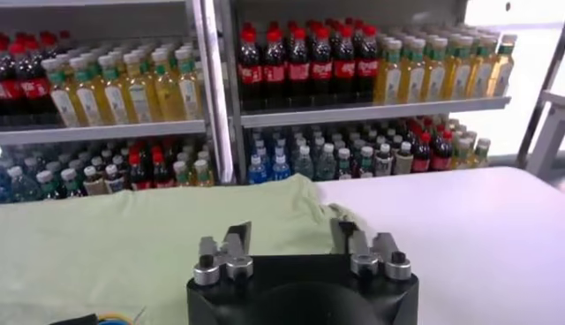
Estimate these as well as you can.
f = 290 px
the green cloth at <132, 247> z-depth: 306 mm
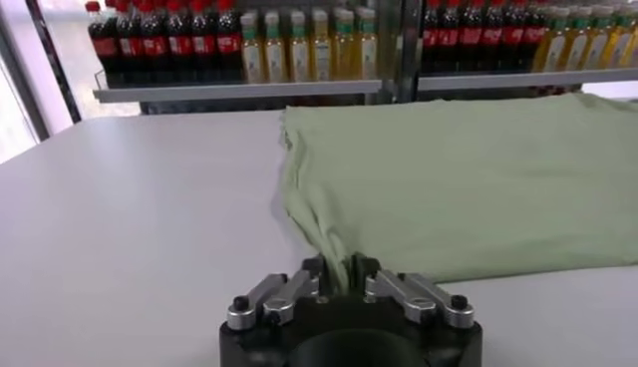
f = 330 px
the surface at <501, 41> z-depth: 1009 mm
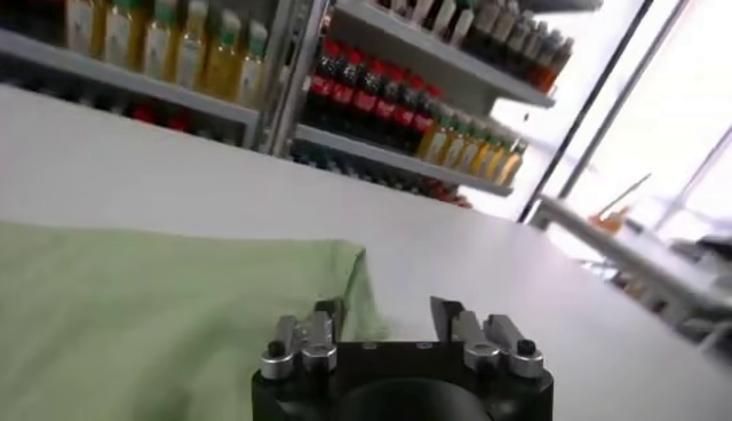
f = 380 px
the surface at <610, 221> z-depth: 1217 mm
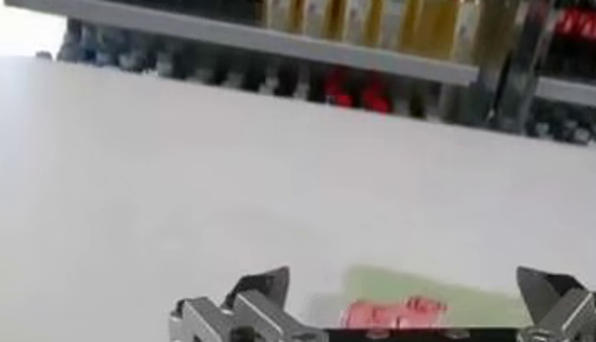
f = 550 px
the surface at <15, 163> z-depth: 396 mm
